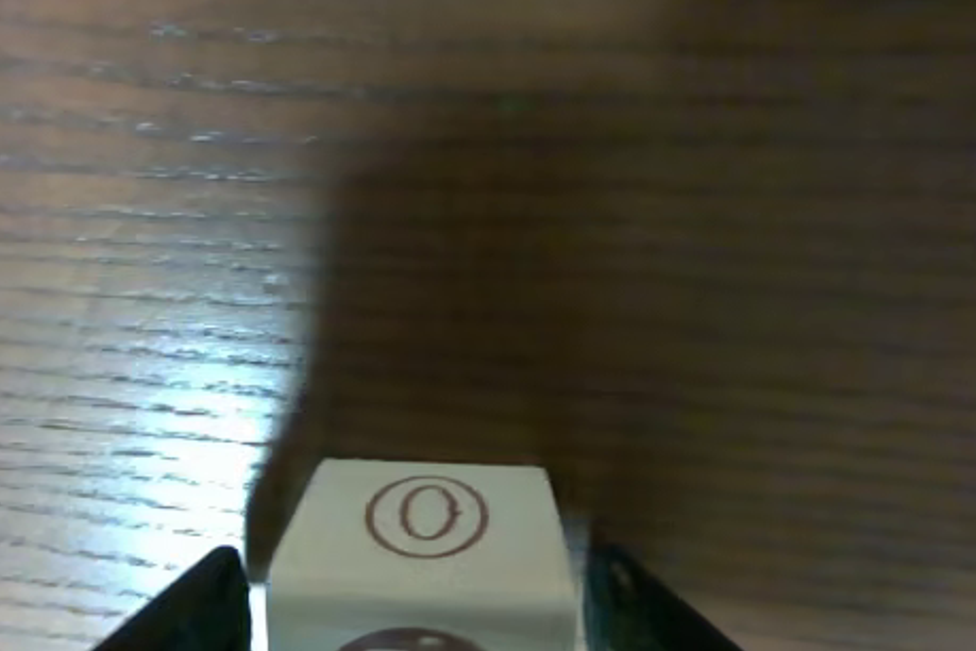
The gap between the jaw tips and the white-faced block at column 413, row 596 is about 2.8 cm.
